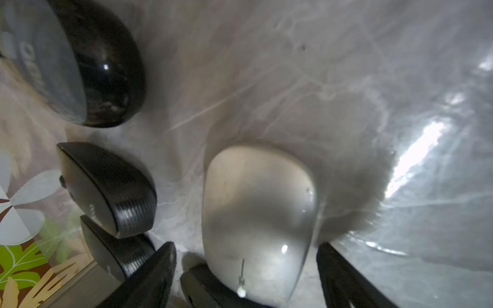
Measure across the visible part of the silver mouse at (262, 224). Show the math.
Physical size ≈ 6.2 cm
Edges: (201, 212), (312, 235)
Size in the image = √((312 − 201)² + (235 − 212)²) = 113 px
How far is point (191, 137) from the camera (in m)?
0.102
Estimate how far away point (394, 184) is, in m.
0.072
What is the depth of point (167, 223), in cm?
15.2
